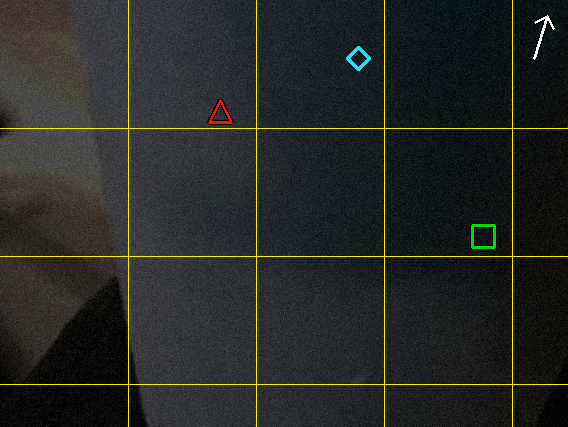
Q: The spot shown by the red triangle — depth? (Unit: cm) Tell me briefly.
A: Roughly 4.6 cm from the viewpoint.
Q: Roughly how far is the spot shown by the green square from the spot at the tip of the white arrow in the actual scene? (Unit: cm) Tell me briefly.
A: I get 1.5 cm.
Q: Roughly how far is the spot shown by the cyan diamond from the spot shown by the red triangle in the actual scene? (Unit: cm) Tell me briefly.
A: Around 1.0 cm.
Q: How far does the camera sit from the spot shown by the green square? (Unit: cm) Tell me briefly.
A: That's 5.0 cm.
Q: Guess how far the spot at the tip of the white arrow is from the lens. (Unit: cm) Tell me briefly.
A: It's 4.1 cm away.
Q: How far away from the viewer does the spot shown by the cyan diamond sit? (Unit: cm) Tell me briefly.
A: 4.3 cm, roughly.
